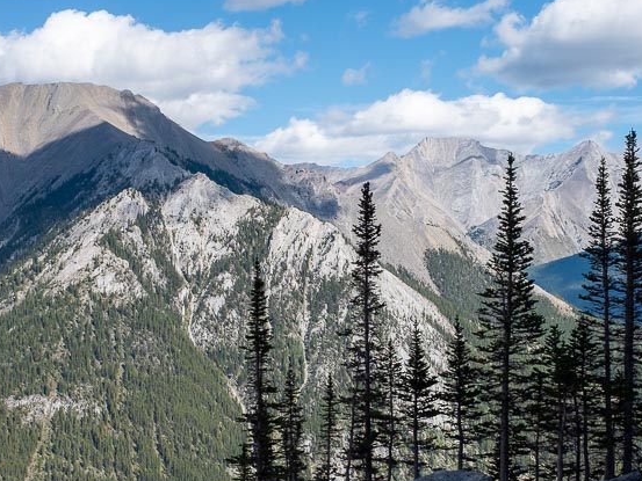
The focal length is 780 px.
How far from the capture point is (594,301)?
161ft

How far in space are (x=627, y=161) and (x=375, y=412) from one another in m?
24.5

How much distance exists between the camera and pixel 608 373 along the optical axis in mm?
48854

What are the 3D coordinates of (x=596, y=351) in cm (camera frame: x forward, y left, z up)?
(4863, -1776, -719)

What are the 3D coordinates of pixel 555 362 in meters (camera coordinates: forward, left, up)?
(45.26, -14.05, -7.31)

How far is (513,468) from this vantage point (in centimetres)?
5093

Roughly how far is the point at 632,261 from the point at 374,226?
16333mm

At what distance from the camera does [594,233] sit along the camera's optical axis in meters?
49.4

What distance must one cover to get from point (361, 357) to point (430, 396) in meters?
7.69

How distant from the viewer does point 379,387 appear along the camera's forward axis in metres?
65.8

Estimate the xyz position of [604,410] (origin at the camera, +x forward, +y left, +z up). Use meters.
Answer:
(45.10, -17.06, -10.27)

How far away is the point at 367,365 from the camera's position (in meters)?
51.1

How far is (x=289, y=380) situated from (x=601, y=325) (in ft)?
79.2

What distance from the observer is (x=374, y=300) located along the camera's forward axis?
51.9 metres

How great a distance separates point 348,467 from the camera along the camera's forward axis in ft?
216

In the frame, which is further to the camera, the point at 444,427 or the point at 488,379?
the point at 444,427

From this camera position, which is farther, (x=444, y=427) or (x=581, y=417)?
(x=444, y=427)

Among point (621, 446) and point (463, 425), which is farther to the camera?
point (463, 425)

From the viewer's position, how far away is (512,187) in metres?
50.2

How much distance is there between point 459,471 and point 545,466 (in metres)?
19.2

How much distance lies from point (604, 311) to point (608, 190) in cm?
783
